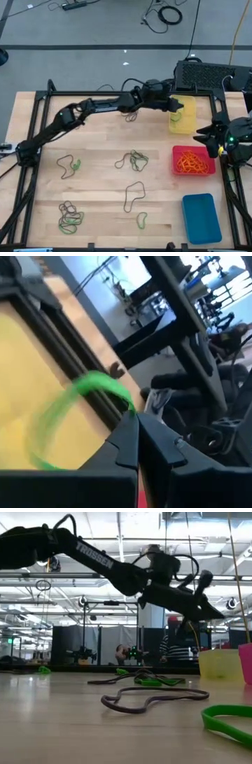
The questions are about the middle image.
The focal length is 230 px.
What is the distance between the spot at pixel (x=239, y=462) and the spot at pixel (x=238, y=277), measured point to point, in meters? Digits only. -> 3.889
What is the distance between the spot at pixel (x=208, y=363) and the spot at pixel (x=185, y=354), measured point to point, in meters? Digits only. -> 0.127
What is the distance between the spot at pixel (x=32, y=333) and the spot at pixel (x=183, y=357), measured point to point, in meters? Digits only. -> 0.708
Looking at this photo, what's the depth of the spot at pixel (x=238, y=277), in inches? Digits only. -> 137.6
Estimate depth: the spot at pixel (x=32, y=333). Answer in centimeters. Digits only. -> 31.0
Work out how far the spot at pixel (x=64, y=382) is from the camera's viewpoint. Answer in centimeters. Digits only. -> 32.1
